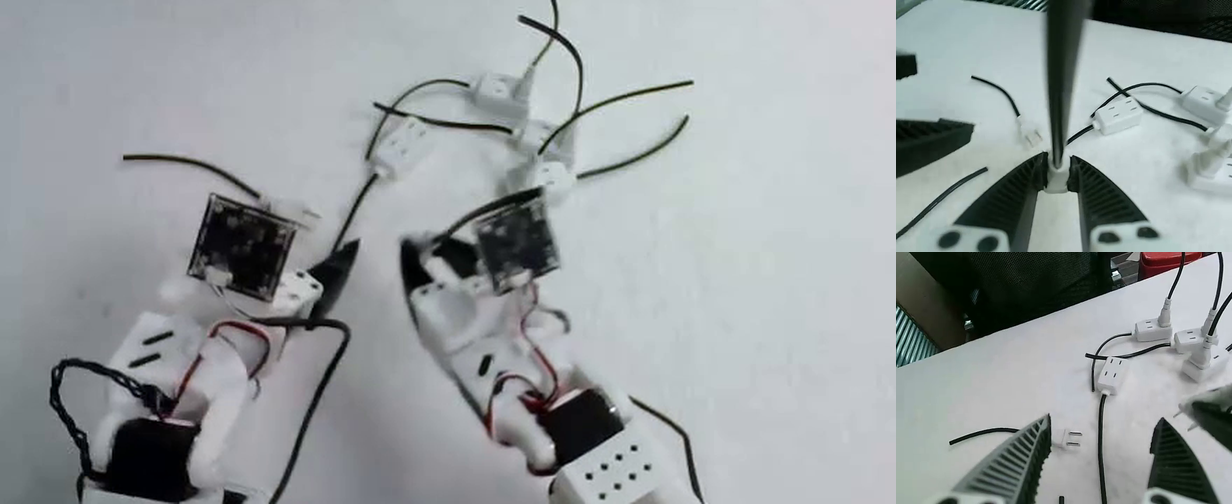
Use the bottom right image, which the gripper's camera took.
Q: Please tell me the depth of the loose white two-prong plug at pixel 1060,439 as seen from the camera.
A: 0.278 m
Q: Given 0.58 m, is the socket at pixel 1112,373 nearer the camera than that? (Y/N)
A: Y
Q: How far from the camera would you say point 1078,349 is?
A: 0.389 m
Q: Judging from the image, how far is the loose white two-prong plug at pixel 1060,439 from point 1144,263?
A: 1.377 m
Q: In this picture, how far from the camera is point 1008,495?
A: 0.078 m
